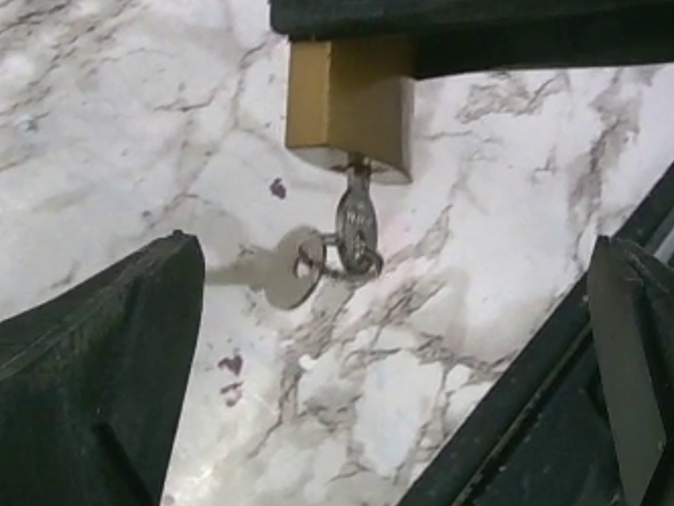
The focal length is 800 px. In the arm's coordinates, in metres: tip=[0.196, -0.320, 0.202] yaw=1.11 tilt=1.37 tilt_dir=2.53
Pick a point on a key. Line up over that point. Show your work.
Key: at (356, 214)
Where the gripper would land: (100, 392)
Gap right in the image ≈ -0.001 m
Gap up in the image ≈ 0.013 m
Image right, in the arm's axes = (cos(yaw), sin(yaw)) = (cos(1.11), sin(1.11)) = (0.445, 0.896)
Image up, in the arm's axes = (-sin(yaw), cos(yaw)) = (-0.896, 0.445)
Move = gap right * image right + gap up * image up = -0.001 * (0.445, 0.896) + 0.013 * (-0.896, 0.445) = (-0.012, 0.005) m
Goal = tip + move = (0.196, -0.320) + (-0.012, 0.005) = (0.184, -0.315) m
Length of the move = sqrt((-0.012)^2 + 0.005^2) = 0.013 m
Lined up to begin with (within 0.02 m)? 0.013 < 0.02, so yes
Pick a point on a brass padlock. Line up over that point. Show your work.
Brass padlock: at (346, 112)
Where the gripper would land: (100, 392)
Gap right in the image ≈ -0.015 m, after correcting for the viewing angle (in raw pixels, the point is right of the landing spot)
Gap up in the image ≈ 0.024 m
Image right, in the arm's axes = (cos(yaw), sin(yaw)) = (cos(1.11), sin(1.11)) = (0.445, 0.896)
Image up, in the arm's axes = (-sin(yaw), cos(yaw)) = (-0.896, 0.445)
Move = gap right * image right + gap up * image up = -0.015 * (0.445, 0.896) + 0.024 * (-0.896, 0.445) = (-0.028, -0.003) m
Goal = tip + move = (0.196, -0.320) + (-0.028, -0.003) = (0.168, -0.323) m
Length of the move = sqrt((-0.028)^2 + (-0.003)^2) = 0.028 m
Lined up to begin with (within 0.02 m)? 0.028 >= 0.02, so no
